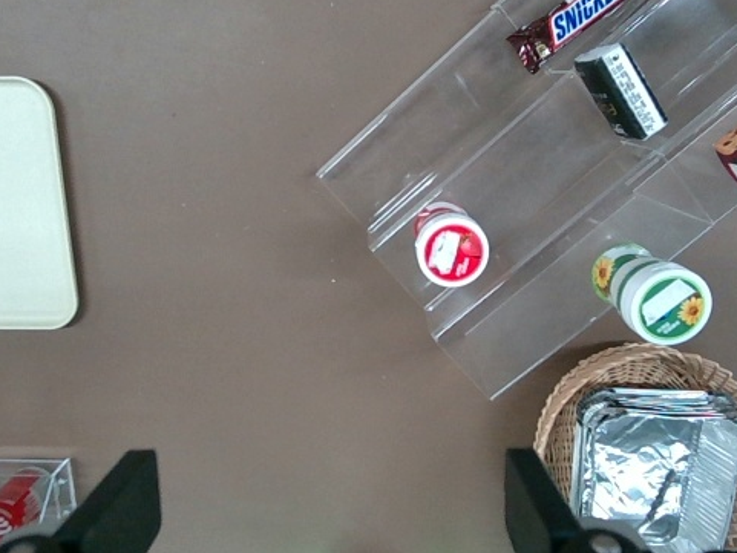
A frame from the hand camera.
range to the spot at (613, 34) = 0.52 metres
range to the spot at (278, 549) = 0.74 metres
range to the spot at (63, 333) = 0.66 metres
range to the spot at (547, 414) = 0.62 metres
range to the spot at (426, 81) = 0.56 metres
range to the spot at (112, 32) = 0.57 metres
